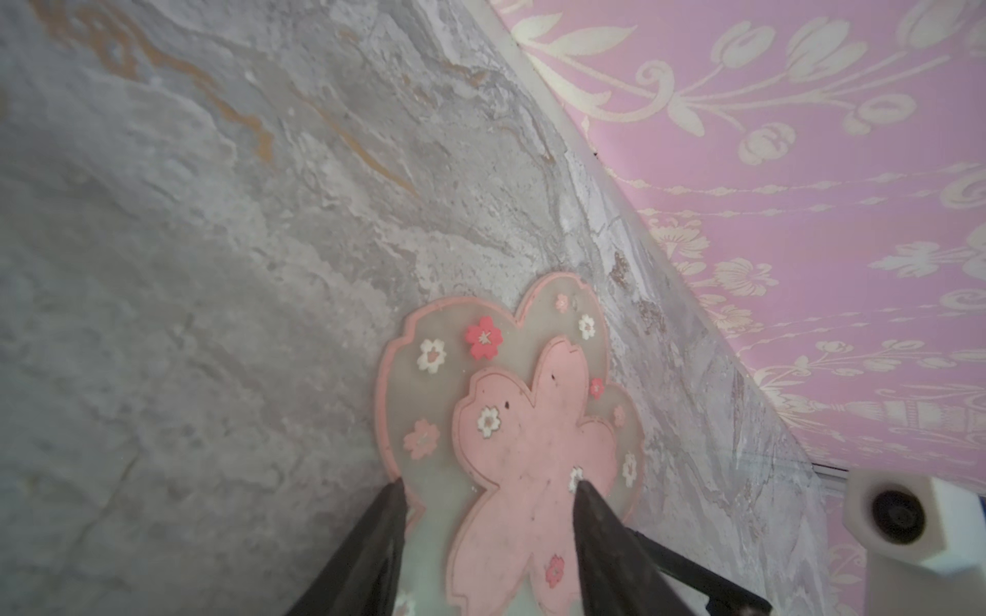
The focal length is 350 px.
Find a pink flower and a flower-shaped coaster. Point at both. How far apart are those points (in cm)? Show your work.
Pink flower: at (484, 337), depth ≈ 12.3 cm
Flower-shaped coaster: at (505, 418), depth ≈ 12.6 cm
Offset in the image plane ≈ 2.9 cm
Depth offset = 12.6 − 12.3 = 0.3 cm
Total distance = √(offset in the image plane² + depth offset²) = √(2.9² + 0.3²) = 2.9 cm
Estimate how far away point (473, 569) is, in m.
0.11
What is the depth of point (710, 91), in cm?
16.9
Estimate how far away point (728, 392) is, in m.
0.29
